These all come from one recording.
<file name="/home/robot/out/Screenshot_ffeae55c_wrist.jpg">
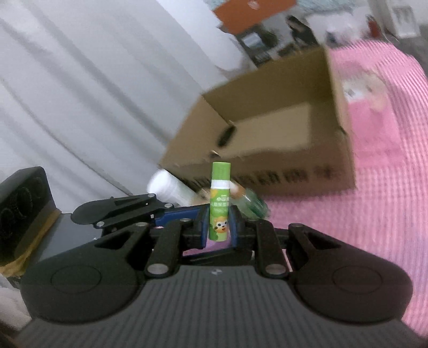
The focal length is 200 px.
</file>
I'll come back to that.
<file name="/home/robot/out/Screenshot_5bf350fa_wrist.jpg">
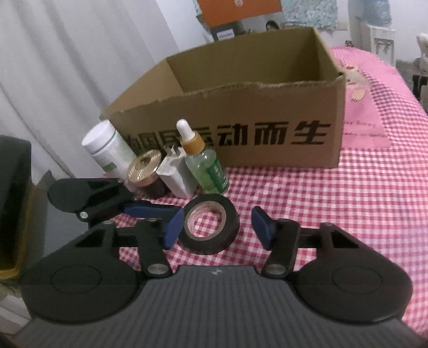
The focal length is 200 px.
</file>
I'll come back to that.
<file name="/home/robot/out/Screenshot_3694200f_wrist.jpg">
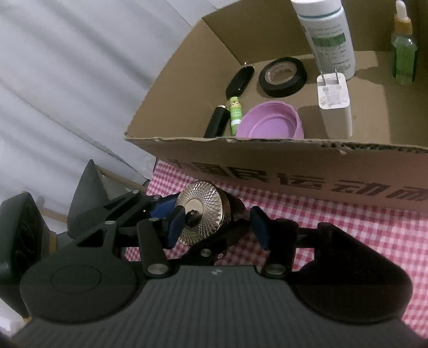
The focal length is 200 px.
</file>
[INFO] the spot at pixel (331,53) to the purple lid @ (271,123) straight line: 0.109 m
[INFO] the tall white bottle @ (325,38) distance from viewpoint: 0.147 m
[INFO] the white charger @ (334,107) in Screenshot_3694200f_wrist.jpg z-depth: 0.143 m
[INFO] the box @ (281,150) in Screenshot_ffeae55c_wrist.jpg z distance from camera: 0.191 m
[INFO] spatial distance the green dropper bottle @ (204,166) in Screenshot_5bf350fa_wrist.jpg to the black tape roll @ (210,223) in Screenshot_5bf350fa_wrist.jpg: 0.060 m
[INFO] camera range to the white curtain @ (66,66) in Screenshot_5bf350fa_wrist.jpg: 0.790 m
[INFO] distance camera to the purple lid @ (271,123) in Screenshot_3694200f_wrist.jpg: 0.223 m
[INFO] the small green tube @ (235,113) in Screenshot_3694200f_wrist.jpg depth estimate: 0.253 m
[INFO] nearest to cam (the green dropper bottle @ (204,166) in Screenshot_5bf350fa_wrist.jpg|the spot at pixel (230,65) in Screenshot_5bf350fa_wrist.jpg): the green dropper bottle @ (204,166) in Screenshot_5bf350fa_wrist.jpg
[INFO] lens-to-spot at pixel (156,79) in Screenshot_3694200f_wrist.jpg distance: 0.203 m
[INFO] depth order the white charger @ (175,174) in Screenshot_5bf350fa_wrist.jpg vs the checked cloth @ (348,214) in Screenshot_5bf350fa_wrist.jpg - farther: the white charger
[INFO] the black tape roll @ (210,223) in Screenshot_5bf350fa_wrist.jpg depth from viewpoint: 0.200 m
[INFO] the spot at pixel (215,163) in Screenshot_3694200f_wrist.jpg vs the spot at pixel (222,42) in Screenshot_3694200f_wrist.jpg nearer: the spot at pixel (215,163) in Screenshot_3694200f_wrist.jpg
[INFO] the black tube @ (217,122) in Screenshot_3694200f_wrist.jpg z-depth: 0.261 m
